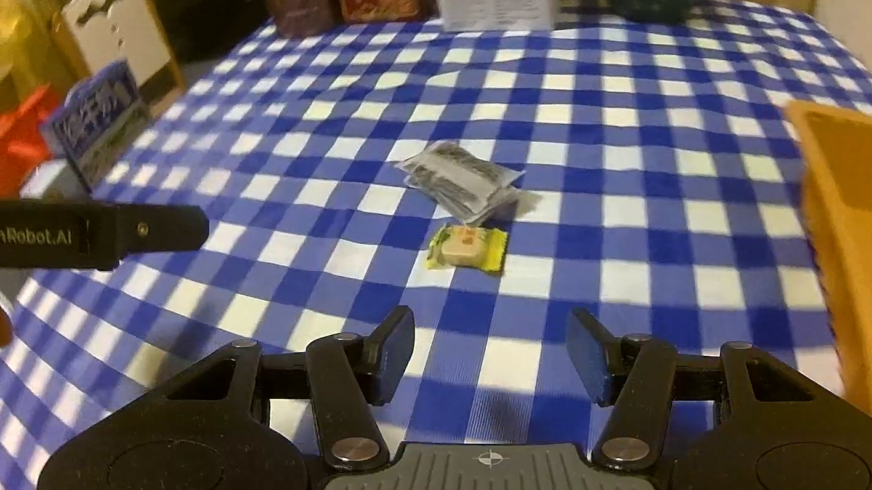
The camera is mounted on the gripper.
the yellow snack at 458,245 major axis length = 5 cm
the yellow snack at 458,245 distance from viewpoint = 27 cm
